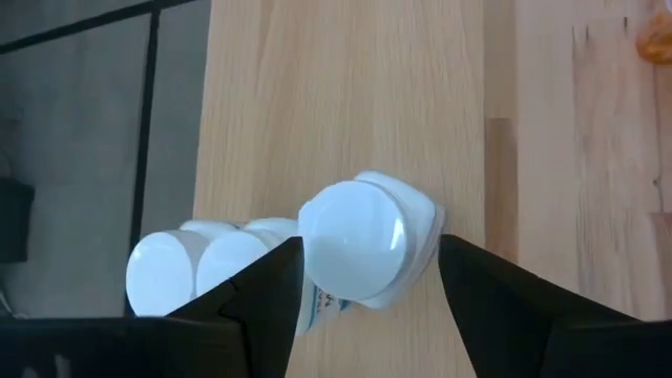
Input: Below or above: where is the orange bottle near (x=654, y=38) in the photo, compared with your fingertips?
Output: The orange bottle near (x=654, y=38) appears above the fingertips in the photo.
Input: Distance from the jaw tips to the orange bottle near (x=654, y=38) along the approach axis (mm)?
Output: Roughly 200 mm ahead of the tips.
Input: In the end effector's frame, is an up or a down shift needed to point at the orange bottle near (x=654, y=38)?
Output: It's up.
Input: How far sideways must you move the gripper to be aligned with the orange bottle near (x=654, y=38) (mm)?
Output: Best guess: 240 mm to the right.
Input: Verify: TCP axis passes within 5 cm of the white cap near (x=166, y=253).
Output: no
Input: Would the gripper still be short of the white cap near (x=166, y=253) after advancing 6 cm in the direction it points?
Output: no
